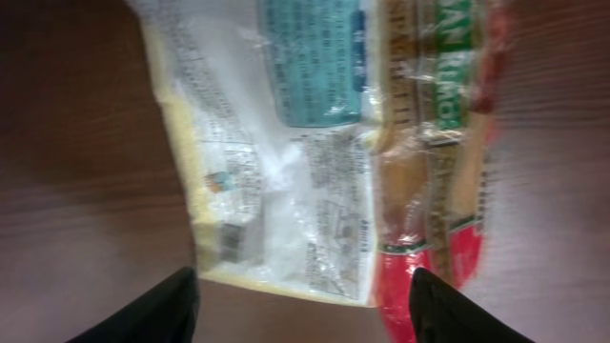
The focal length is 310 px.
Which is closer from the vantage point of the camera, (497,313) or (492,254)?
(492,254)

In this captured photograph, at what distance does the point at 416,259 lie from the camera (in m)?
0.161

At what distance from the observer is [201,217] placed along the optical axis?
21.7 cm

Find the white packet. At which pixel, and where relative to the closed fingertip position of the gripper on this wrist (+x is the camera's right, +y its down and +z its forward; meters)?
(277, 171), offset (-0.013, -0.034, 0.075)

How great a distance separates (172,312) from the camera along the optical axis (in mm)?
77

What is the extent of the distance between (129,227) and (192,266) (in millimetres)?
55

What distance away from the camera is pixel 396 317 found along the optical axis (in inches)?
6.94

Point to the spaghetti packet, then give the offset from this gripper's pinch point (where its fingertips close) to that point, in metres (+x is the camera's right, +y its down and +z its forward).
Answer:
(438, 143), offset (0.063, -0.047, 0.048)

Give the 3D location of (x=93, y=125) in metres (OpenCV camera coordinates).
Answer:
(-0.136, -0.029, 0.200)

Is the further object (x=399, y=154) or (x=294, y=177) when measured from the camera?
(x=294, y=177)

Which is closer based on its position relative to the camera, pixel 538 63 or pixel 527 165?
pixel 538 63

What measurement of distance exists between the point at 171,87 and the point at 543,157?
231mm

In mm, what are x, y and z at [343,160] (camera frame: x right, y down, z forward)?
(19, -4, 140)

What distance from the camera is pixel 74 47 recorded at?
18.2 centimetres

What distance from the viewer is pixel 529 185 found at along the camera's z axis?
200 millimetres

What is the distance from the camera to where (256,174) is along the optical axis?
17.8 centimetres

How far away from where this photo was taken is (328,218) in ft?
0.550

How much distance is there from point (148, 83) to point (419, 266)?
189mm

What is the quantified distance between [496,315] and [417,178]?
18.0 centimetres
